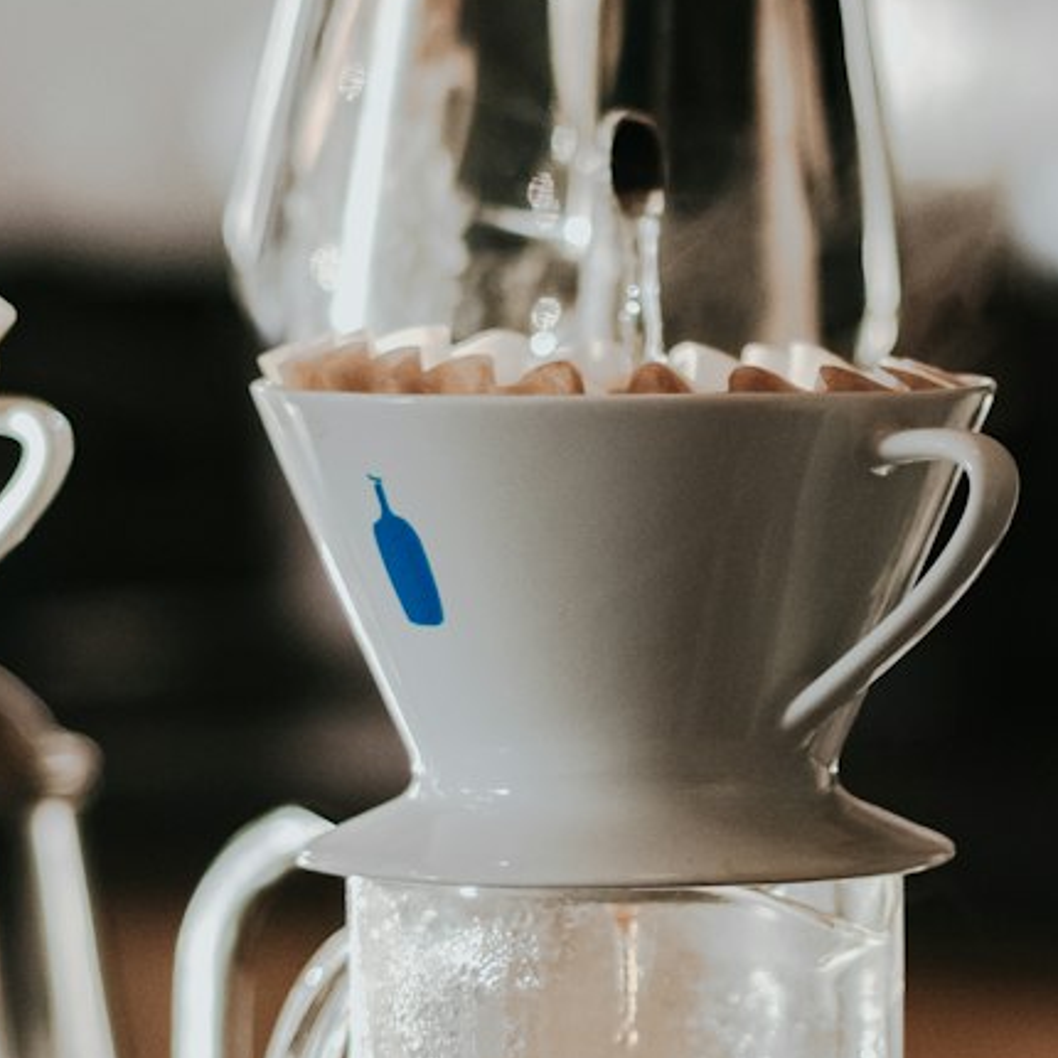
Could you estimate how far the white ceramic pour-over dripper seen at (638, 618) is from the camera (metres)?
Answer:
1.25 m
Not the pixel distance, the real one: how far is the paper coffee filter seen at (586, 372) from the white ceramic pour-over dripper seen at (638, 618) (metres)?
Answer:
0.04 m
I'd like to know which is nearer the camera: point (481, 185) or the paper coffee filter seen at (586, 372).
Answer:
the paper coffee filter seen at (586, 372)
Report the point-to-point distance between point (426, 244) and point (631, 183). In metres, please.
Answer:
0.05 m
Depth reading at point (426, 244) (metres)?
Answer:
1.66 m
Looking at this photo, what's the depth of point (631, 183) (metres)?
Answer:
1.68 m
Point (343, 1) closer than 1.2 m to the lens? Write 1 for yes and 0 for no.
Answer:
0
